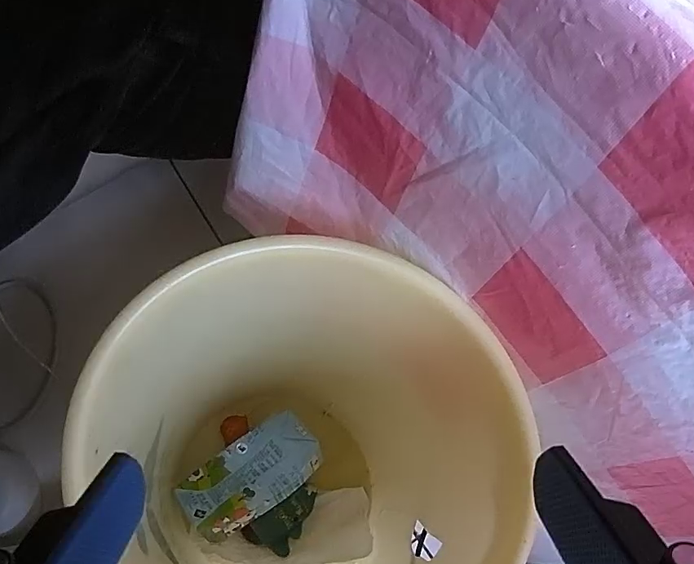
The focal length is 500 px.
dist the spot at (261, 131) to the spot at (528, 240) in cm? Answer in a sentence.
Taking depth into account, the spot at (261, 131) and the spot at (528, 240) are 15.5 cm apart.

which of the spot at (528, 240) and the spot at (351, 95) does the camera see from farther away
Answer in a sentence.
Checking the spot at (528, 240) against the spot at (351, 95), the farther from the camera turns out to be the spot at (351, 95).

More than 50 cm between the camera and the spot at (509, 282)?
no

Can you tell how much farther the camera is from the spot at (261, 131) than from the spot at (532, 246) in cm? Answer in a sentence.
Along the optical axis, the spot at (261, 131) is offset behind the spot at (532, 246) by 7.9 cm.

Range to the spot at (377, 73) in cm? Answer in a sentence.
Measured from the camera, the spot at (377, 73) is 19.7 cm away.

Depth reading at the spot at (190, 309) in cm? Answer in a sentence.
The image puts the spot at (190, 309) at a depth of 24.0 cm.

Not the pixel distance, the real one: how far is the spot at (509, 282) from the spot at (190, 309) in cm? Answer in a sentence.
The spot at (190, 309) lies at a distance from the spot at (509, 282) of about 15.1 cm.

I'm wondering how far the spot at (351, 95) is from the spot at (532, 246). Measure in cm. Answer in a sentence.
As the crow flies, the spot at (532, 246) to the spot at (351, 95) is 10.3 cm.

